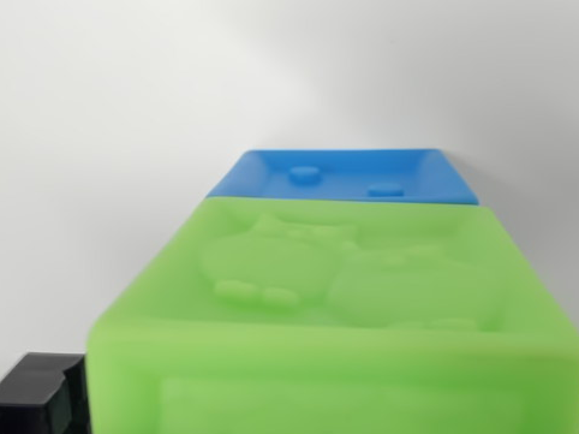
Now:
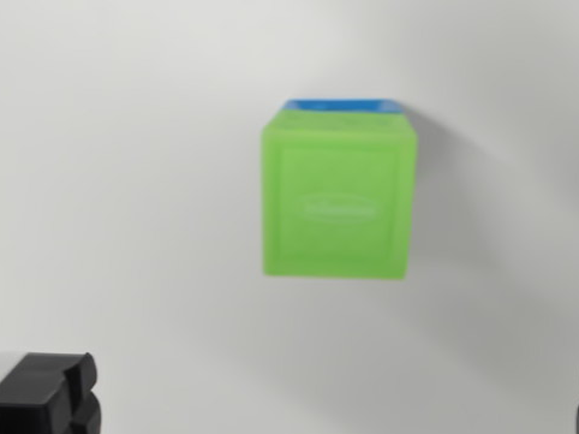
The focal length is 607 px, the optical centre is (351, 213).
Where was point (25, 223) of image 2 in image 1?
out of view
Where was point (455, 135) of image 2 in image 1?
[556, 214]
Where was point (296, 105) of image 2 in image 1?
[257, 166]
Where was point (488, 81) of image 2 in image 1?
out of view
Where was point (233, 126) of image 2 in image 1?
[146, 198]
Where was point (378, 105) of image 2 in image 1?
[419, 166]
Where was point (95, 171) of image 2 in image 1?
out of view
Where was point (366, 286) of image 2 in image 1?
out of view
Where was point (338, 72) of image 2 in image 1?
[339, 100]
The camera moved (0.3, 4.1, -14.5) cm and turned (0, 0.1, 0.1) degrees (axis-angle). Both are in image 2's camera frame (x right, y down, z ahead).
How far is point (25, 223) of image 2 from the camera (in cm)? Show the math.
In image 1: out of view, so can't triangulate
Depth ≈ 33.0 cm
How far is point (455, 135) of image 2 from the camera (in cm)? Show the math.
In image 1: (556, 214)
Lens distortion: small
With the camera's turn undone = (556, 214) rotated by (0, -0.1, -0.1) degrees = (555, 214)
Disparity in x = 555 - 455 = 100 px
Pixels from centre = 555 - 351 = 204 px
Depth = (focal length × move right - pixels from centre × move ahead) / disparity = (607 × 0.3 - 204 × (-14.5)) / 100 = (182.1 - (-2958)) / 100 = 3140.1 / 100 = 31.4 cm
